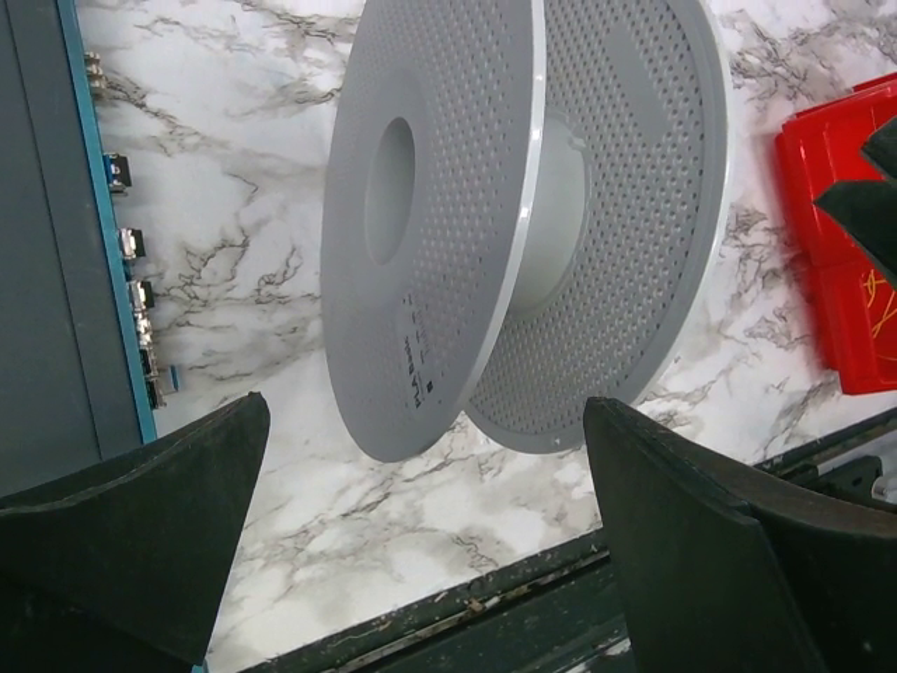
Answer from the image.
What's the remaining forward stroke to the marble at (219, 108)? about 7 inches
What's the remaining forward stroke to the perforated flange at (637, 66)? about 4 inches
So is the marble at (219, 108) left of the fingers, or right of them? left
